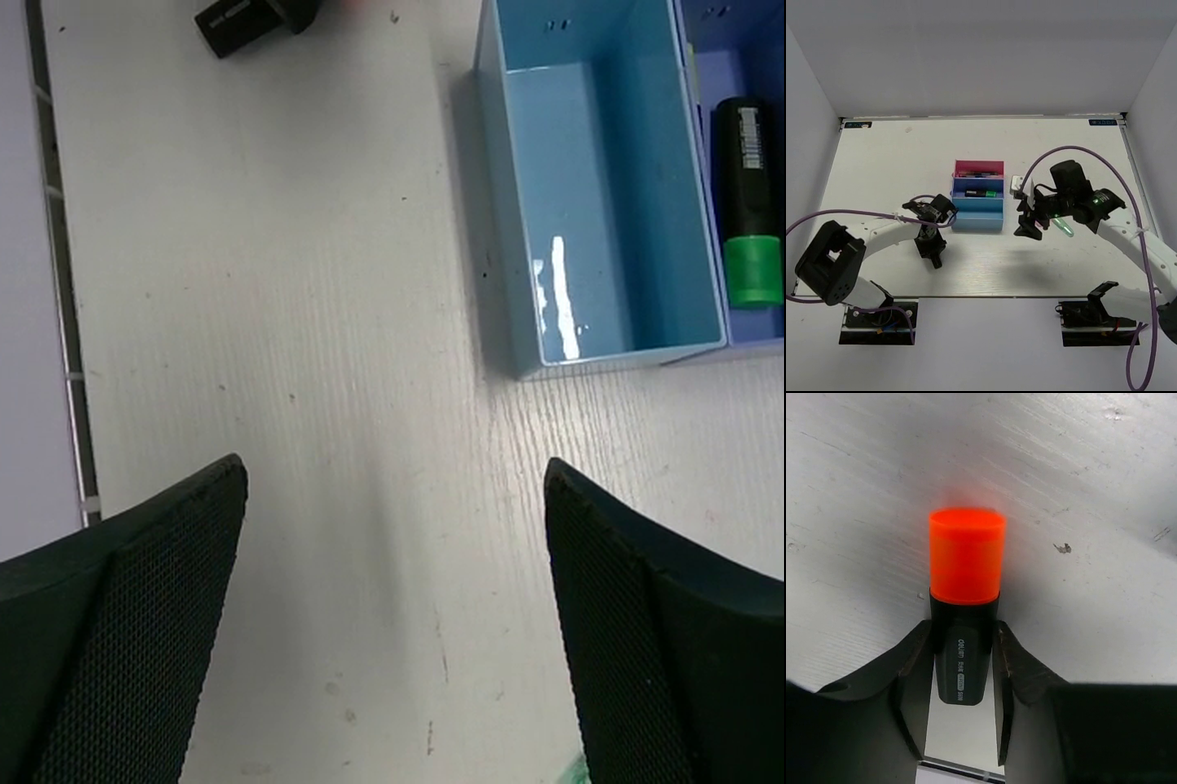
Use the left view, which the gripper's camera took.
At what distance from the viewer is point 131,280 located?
1.076 ft

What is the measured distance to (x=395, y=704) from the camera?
12.05 inches

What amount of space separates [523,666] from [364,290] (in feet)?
0.660

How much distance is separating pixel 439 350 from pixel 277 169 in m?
0.124

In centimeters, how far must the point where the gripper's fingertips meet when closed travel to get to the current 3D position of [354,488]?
16.9

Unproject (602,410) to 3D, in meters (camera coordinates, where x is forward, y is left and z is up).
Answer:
(0.314, -0.104, -0.009)

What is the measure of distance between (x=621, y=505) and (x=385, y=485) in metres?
0.210

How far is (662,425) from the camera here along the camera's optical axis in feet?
1.023

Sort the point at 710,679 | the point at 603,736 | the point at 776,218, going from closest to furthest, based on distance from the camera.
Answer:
the point at 710,679
the point at 603,736
the point at 776,218

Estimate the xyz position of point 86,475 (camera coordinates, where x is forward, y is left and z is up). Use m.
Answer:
(0.320, 0.151, -0.042)

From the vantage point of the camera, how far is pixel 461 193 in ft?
1.067

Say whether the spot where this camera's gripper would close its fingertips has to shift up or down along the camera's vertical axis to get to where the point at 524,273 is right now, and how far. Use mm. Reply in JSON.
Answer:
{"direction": "up", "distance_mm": 67}

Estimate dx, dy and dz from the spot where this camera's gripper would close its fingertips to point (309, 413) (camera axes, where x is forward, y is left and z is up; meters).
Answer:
(0.170, 0.041, 0.008)

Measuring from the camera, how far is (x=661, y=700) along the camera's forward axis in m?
0.076

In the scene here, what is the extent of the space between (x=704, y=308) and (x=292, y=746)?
0.275m

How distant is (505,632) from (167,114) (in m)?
0.312

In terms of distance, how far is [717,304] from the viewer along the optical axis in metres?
0.242

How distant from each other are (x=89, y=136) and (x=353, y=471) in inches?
8.65

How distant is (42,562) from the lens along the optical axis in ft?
0.284

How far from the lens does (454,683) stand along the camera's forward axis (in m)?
0.306

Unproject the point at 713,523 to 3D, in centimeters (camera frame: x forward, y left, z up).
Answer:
(30.7, -15.9, -6.5)

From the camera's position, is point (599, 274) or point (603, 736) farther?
point (599, 274)

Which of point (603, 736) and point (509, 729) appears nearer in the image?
point (603, 736)

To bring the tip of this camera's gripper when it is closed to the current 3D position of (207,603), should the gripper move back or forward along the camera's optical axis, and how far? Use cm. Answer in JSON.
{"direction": "back", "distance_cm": 2.6}

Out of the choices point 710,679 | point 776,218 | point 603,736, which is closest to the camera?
point 710,679

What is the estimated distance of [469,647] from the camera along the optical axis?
30.7 centimetres

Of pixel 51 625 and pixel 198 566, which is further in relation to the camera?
pixel 198 566
